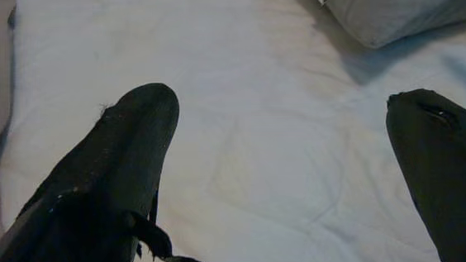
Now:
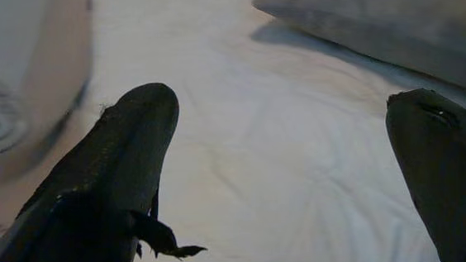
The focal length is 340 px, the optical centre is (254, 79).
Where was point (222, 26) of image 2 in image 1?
[176, 28]
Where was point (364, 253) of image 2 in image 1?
out of view
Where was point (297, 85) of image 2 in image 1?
[270, 95]
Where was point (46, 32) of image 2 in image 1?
out of view
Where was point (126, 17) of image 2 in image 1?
[58, 31]
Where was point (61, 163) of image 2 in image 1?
on the gripper
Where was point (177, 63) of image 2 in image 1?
[123, 84]
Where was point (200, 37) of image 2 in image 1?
[150, 46]
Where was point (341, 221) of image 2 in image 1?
out of view
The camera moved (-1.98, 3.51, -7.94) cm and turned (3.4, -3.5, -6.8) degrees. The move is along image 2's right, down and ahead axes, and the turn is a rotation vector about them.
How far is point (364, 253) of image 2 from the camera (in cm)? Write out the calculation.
Match in image 1: out of view, so can't triangulate
Depth by eye ≈ 30.4 cm
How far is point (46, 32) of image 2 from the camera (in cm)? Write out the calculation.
Match in image 1: out of view, so can't triangulate
Depth by eye ≈ 42.3 cm
